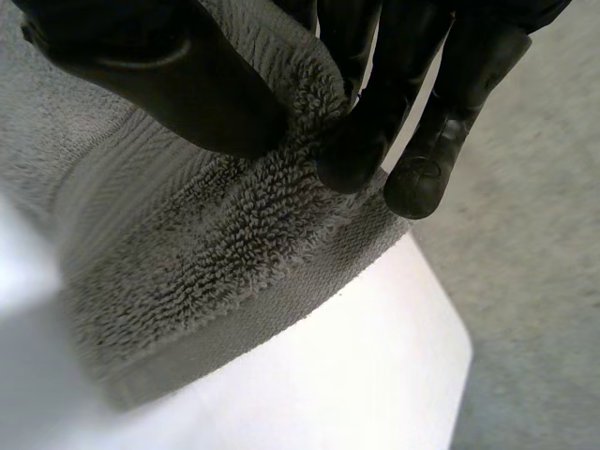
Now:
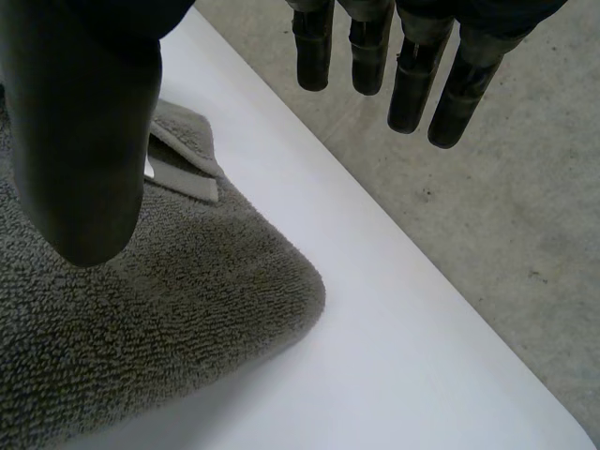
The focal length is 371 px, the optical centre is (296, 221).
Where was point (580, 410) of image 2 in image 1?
[470, 319]
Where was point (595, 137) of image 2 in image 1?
[542, 97]
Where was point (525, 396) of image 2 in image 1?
[423, 302]
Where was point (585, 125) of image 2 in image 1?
[537, 83]
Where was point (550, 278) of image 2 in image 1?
[475, 216]
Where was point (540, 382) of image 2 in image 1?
[446, 295]
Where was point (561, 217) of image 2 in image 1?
[496, 164]
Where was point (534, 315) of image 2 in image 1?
[455, 244]
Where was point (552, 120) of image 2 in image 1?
[511, 74]
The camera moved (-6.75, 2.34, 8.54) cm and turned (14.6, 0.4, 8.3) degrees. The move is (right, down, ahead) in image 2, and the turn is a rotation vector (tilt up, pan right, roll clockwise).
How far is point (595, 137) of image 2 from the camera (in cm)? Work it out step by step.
Match in image 1: (542, 97)
Lens distortion: small
Without the rotation = (542, 97) rotated by (-14.6, -0.4, -8.3) degrees = (511, 165)
Shift in x = 511 - 595 = -84 px
Pixels from centre = 511 - 296 = 215 px
Depth = (focal length · move right - pixels from centre · move ahead) / shift = (371 · (-6.75) - 215 · 8.54) / (-84) = (-2504.25 - 1836.1) / (-84) = -4340.35 / (-84) = 51.7 cm
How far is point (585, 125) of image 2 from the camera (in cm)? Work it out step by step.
Match in image 1: (537, 83)
Lens distortion: small
Without the rotation = (537, 83) rotated by (-14.6, -0.4, -8.3) degrees = (503, 153)
Shift in x = 503 - 585 = -82 px
Pixels from centre = 503 - 296 = 207 px
Depth = (focal length · move right - pixels from centre · move ahead) / shift = (371 · (-6.75) - 207 · 8.54) / (-82) = (-2504.25 - 1767.78) / (-82) = -4272.03 / (-82) = 52.1 cm
